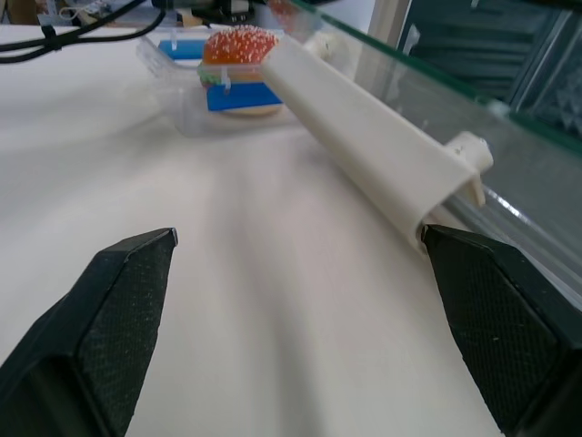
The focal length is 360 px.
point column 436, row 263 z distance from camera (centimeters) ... 9.5
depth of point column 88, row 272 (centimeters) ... 6.8
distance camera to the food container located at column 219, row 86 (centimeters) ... 30.5
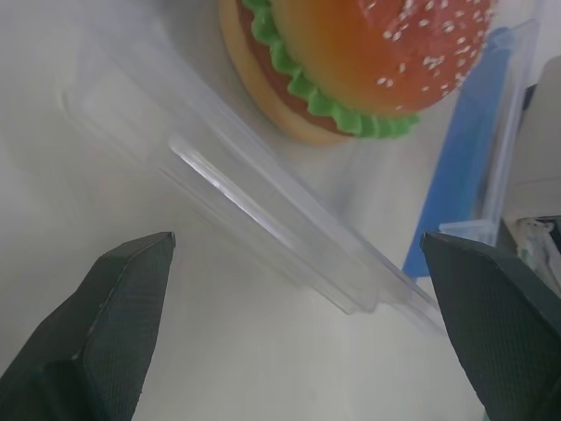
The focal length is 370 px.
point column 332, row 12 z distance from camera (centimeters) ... 10.8
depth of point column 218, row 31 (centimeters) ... 14.1
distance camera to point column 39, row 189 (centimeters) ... 10.2
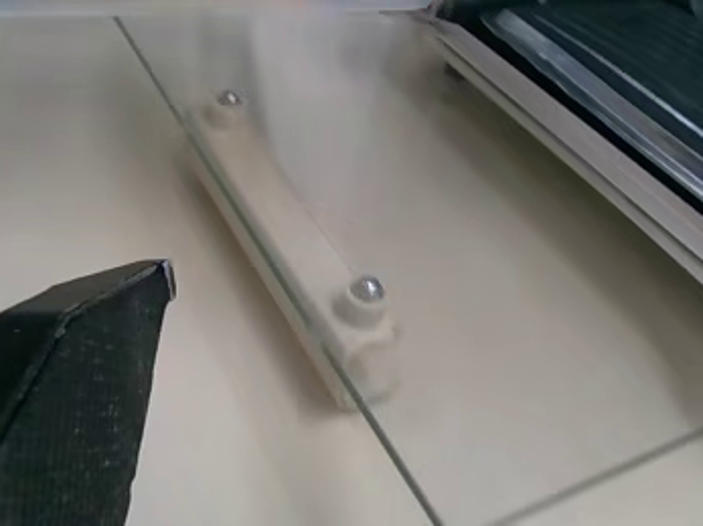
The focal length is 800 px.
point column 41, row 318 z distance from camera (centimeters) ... 7.6
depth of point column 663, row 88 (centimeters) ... 36.2
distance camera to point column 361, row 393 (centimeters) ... 22.6
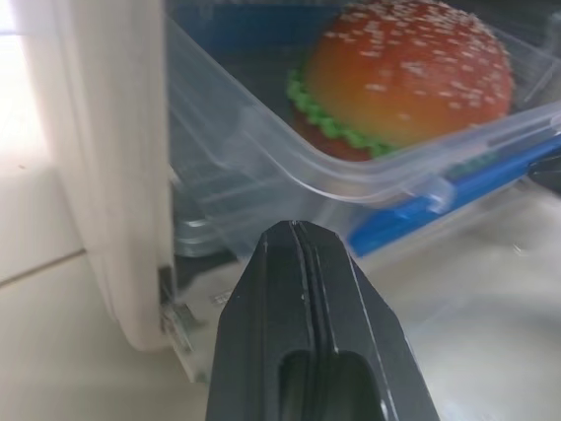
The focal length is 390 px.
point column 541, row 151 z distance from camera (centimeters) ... 16.0
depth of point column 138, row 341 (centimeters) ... 14.0
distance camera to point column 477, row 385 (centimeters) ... 16.0
